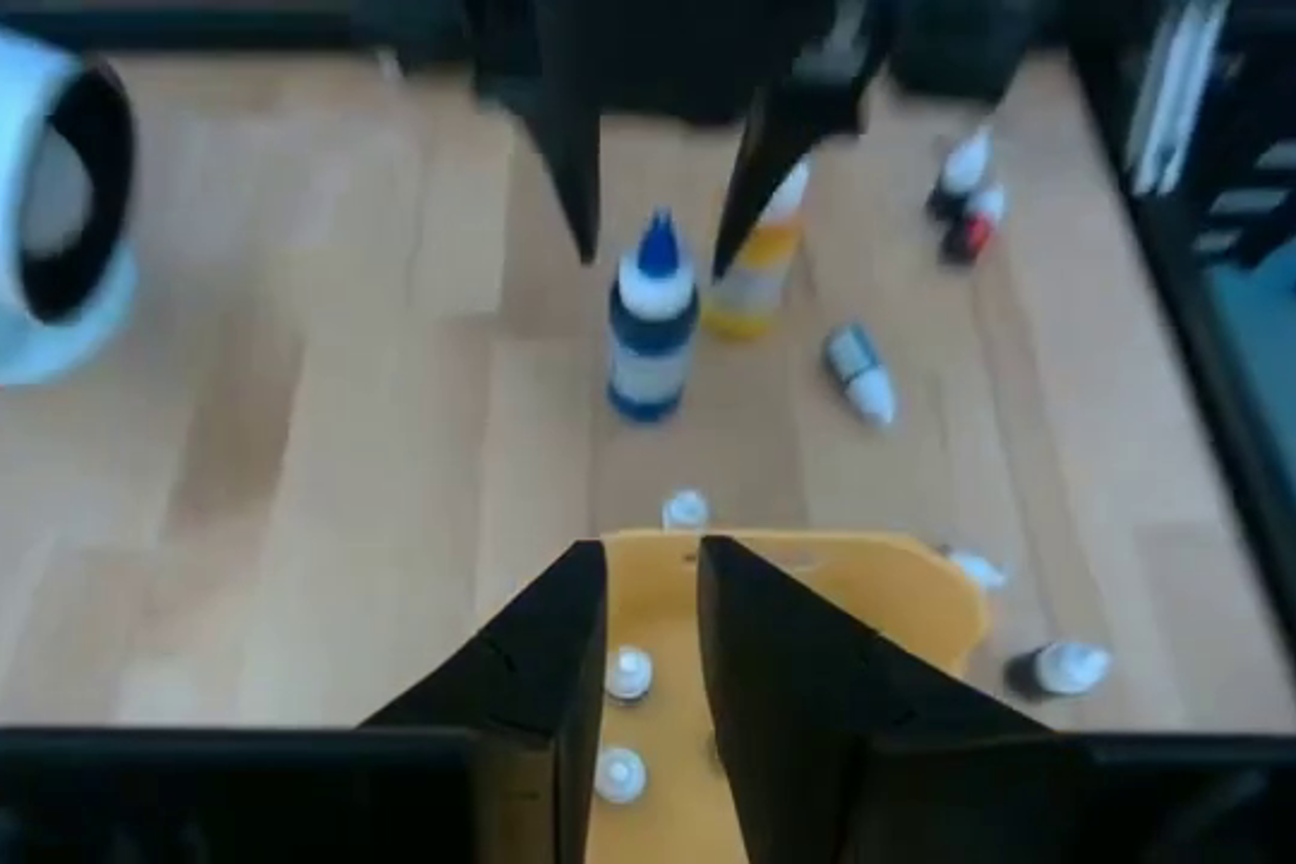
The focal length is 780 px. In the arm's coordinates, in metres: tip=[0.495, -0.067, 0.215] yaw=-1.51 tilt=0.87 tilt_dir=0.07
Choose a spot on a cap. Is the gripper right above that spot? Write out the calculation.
Cap: at (1069, 661)
Spot straight below the gripper: (626, 757)
Error right in the image ≈ 0.157 m
Error up in the image ≈ 0.030 m
Image right, in the arm's axes = (cos(yaw), sin(yaw)) = (cos(-1.51), sin(-1.51)) = (0.061, -0.998)
Image up, in the arm's axes = (-sin(yaw), cos(yaw)) = (0.998, 0.061)
Move = error right × image right + error up × image up = 0.157 × (0.061, -0.998) + 0.030 × (0.998, 0.061) = (0.040, -0.155) m
Goal = tip + move = (0.495, -0.067) + (0.040, -0.155) = (0.535, -0.222) m
Distance to move = √(0.040² + (-0.155)²) = 0.160 m
Lined up (within 0.02 m)? 0.160 ≥ 0.02, so no
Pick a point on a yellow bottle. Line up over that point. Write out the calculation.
Yellow bottle: at (742, 298)
Spot straight below the gripper: (626, 757)
Error right in the image ≈ 0.057 m
Error up in the image ≈ 0.192 m
Image right, in the arm's axes = (cos(yaw), sin(yaw)) = (cos(-1.51), sin(-1.51)) = (0.061, -0.998)
Image up, in the arm's axes = (-sin(yaw), cos(yaw)) = (0.998, 0.061)
Move = error right × image right + error up × image up = 0.057 × (0.061, -0.998) + 0.192 × (0.998, 0.061) = (0.195, -0.045) m
Goal = tip + move = (0.495, -0.067) + (0.195, -0.045) = (0.690, -0.112) m
Distance to move = √(0.195² + (-0.045)²) = 0.200 m
Lined up before moving (within 0.02 m)? 0.200 ≥ 0.02, so no
